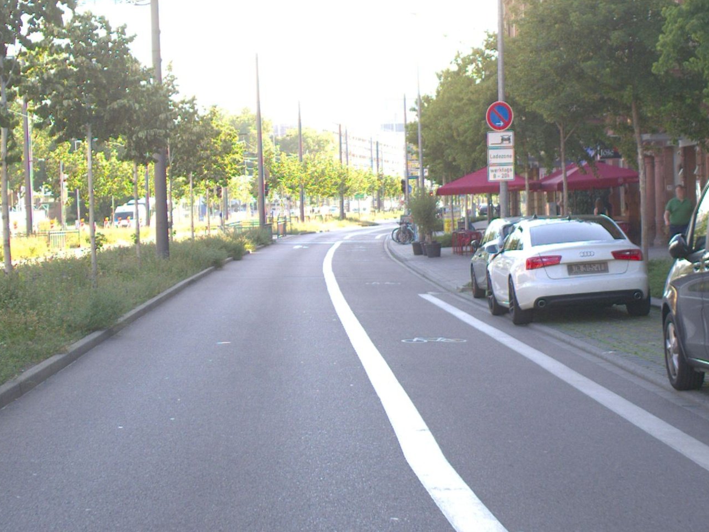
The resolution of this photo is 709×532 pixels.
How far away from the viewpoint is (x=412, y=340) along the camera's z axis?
68.8 feet

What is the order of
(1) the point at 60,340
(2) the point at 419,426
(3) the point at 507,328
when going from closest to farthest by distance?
(2) the point at 419,426 → (1) the point at 60,340 → (3) the point at 507,328

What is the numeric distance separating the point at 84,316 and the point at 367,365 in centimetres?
591

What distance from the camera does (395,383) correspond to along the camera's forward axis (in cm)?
1606

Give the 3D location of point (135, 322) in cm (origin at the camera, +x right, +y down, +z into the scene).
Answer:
(-276, 71, 2375)

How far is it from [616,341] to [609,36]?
48.3ft

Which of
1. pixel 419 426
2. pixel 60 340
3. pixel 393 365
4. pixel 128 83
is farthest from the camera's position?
pixel 128 83

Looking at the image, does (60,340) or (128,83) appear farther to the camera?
(128,83)

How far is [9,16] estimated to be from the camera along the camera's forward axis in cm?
2304

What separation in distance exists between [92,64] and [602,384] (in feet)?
64.4

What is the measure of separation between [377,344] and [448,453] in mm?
8843

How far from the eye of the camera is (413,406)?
14.3m

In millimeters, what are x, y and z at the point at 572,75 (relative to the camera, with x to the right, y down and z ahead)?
(4019, -3506, 34935)

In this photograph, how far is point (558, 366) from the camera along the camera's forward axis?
17805 millimetres

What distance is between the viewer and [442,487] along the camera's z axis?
33.8 ft

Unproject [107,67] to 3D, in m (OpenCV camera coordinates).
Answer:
(-4.41, -3.51, 33.50)

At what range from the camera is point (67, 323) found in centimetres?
2174

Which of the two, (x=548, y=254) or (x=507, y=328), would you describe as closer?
(x=507, y=328)

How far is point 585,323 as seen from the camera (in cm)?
2315

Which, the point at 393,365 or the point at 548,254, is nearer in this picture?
the point at 393,365

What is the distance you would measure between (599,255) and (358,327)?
377 cm

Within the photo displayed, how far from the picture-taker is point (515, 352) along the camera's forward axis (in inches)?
760

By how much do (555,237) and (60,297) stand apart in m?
7.00
